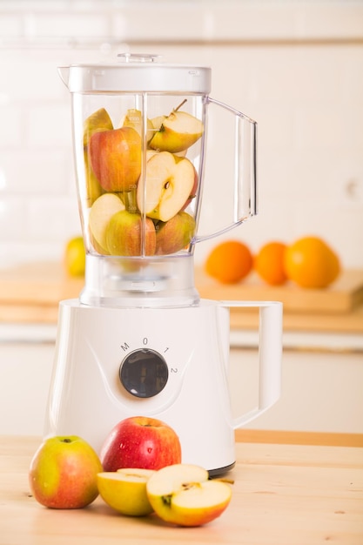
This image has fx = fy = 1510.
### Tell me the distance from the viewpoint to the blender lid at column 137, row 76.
1.44 m.

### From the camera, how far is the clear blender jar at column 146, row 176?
1.48 m.

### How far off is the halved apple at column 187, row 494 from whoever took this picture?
1.29 m.

